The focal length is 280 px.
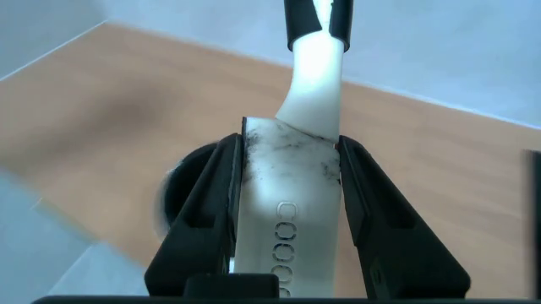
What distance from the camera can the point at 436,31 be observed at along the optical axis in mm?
531

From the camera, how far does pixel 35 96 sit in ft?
2.456

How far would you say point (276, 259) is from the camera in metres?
0.113

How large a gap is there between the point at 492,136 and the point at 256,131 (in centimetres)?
63.8

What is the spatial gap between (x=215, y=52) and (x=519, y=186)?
0.773 m

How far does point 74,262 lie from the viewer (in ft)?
4.079

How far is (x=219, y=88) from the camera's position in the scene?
714 millimetres

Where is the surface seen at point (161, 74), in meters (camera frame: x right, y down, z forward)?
(-0.296, -0.211, 0.773)

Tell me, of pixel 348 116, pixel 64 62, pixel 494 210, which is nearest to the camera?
pixel 494 210

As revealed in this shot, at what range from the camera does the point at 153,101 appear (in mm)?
697

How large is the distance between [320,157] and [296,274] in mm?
49

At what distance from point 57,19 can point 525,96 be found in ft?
4.157

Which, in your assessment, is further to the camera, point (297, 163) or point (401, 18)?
point (401, 18)

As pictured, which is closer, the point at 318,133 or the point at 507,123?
the point at 318,133

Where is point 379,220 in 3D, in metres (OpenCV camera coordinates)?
(0.033, 0.021, 0.082)

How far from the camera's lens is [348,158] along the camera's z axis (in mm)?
108

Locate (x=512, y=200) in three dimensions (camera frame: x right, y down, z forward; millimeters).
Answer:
(414, 85, 468)

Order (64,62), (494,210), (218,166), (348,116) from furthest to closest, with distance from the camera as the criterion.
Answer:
(64,62) → (348,116) → (494,210) → (218,166)

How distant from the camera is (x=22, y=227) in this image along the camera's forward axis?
100.2 cm

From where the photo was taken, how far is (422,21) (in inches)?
20.88

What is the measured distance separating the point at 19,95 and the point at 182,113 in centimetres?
49.0

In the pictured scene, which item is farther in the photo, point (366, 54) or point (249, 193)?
point (366, 54)

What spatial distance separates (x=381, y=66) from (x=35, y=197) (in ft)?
2.521
